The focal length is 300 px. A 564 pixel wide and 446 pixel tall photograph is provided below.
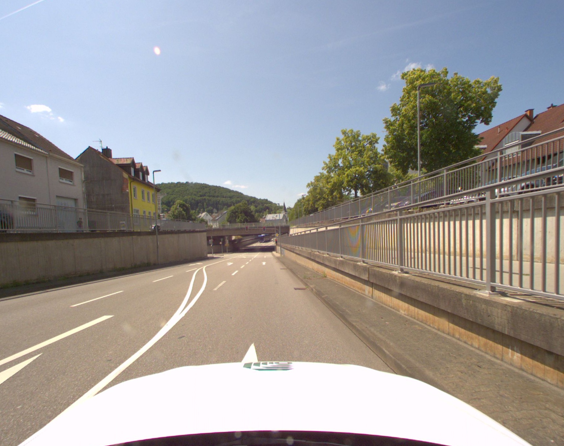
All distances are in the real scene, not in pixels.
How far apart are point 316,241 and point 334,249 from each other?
13.3 ft

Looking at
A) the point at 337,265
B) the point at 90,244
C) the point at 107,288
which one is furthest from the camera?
the point at 90,244

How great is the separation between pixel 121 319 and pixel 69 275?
10760 millimetres

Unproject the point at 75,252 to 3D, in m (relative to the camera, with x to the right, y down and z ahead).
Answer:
(-10.86, 1.52, 15.14)

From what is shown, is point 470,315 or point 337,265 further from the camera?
point 337,265

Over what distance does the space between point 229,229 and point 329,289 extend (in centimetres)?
7145

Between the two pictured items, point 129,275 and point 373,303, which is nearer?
point 373,303

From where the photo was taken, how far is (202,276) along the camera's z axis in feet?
51.8

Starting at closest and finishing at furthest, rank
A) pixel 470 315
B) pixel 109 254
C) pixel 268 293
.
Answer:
pixel 470 315 → pixel 268 293 → pixel 109 254

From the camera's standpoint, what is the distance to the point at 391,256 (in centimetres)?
666

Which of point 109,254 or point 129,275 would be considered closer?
point 129,275

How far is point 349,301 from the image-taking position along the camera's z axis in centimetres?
733

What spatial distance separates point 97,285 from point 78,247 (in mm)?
4130

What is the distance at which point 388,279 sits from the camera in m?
6.37

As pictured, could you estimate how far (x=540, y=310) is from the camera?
9.64ft

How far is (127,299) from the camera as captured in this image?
898cm

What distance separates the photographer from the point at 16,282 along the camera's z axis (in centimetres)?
1109

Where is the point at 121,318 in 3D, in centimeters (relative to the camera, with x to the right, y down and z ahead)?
(-360, 211, 641)

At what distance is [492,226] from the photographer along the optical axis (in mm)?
3793

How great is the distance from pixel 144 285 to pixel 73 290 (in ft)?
8.46

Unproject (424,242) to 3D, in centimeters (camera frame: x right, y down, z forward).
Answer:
(240, 34, 523)

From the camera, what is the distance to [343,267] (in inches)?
391

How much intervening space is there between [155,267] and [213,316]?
18.7 m
